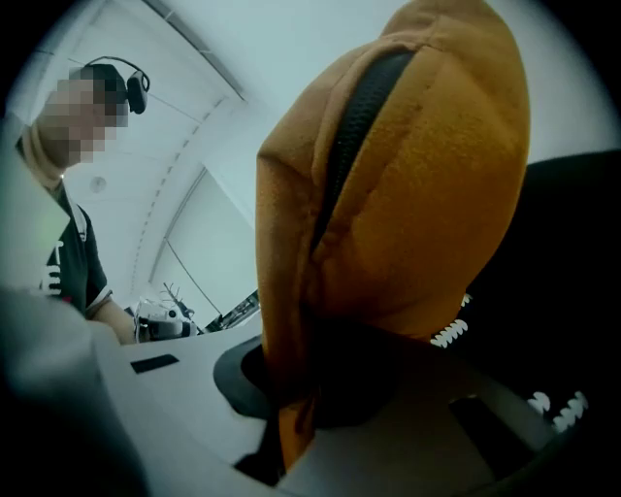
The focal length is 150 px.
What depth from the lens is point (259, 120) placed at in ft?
4.26

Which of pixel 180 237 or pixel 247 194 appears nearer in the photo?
pixel 247 194

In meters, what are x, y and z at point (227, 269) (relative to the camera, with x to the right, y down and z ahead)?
(-1.142, 0.348, 1.796)

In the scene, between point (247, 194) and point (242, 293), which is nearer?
point (247, 194)

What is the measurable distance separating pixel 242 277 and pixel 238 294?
0.30m

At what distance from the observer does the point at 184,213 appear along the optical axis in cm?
173.6

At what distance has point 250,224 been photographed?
4.927 feet

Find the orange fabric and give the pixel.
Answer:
(416, 193)

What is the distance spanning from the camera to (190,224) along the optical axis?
1.75 meters

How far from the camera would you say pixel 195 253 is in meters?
1.82

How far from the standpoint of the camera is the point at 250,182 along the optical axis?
1.42 metres

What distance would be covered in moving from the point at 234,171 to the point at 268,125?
62.6cm

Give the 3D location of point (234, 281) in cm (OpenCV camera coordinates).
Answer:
(-105.8, 50.8, 181.7)

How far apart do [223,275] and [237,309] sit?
0.60 metres

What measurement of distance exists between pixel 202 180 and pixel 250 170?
872 millimetres

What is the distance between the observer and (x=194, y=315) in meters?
2.04

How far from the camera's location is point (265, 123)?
1.30m
